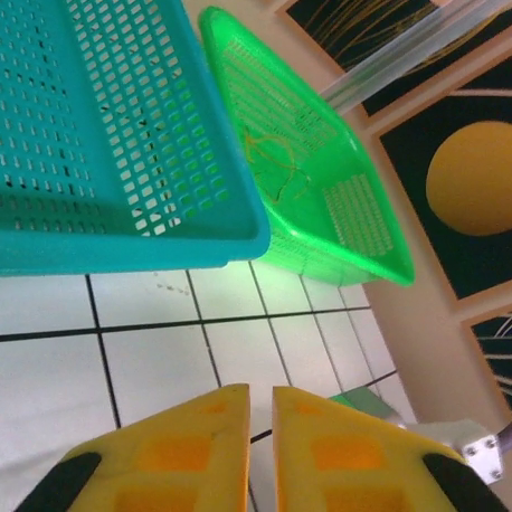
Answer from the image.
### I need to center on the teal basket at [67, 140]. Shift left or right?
Left.

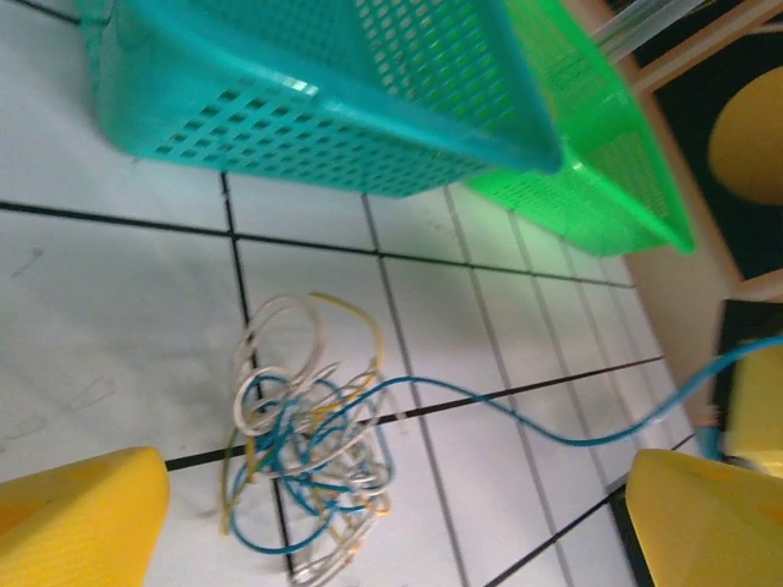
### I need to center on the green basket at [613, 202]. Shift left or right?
Right.

